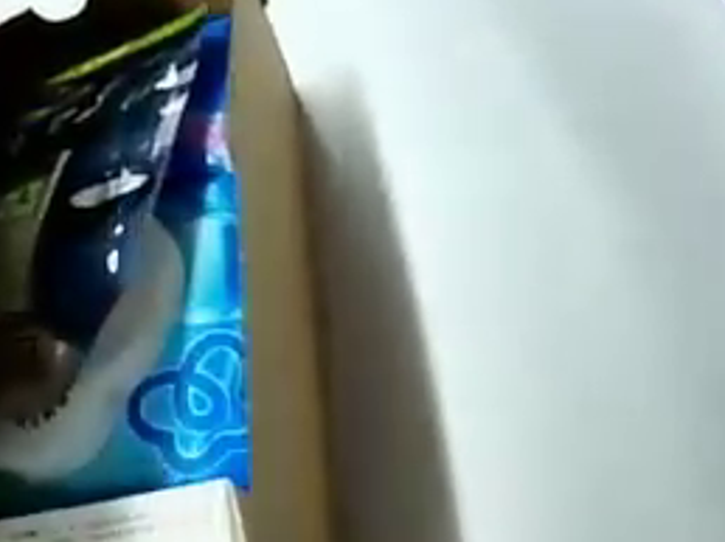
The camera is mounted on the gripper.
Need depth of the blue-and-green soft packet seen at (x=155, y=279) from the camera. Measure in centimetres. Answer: 15.7 cm
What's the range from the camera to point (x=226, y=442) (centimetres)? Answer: 13.2 cm
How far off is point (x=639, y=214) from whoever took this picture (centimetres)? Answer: 19.8 cm
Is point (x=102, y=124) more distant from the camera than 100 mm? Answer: yes
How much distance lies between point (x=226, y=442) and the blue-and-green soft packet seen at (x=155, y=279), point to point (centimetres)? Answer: 5.2 cm
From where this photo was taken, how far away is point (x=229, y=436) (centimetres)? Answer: 13.2 cm
